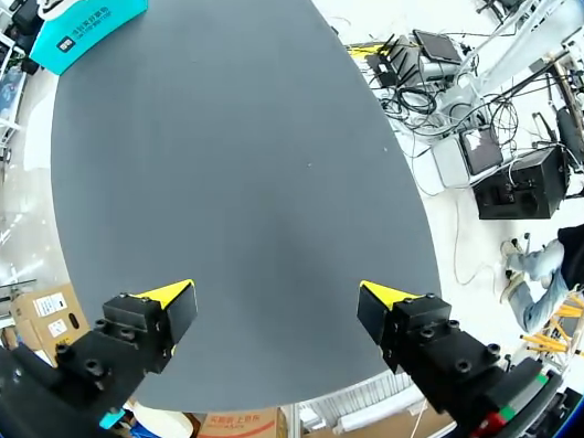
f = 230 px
Order the spot at (134, 228) and the spot at (357, 34) by distance to the camera: which is closest?
Answer: In the depth comparison of the spot at (134, 228) and the spot at (357, 34), the closer one is the spot at (134, 228).
Estimate how far the spot at (107, 269) lies from the spot at (261, 52) in the physical scene. Answer in inches.
Answer: The segment joining the spot at (261, 52) and the spot at (107, 269) has a length of 19.0 in.
From the camera's point of view, is the spot at (124, 55) more than 9.9 in away? Answer yes or no.
Answer: yes
The spot at (386, 88) — depth in inches?
Answer: The scene depth at the spot at (386, 88) is 38.8 in.
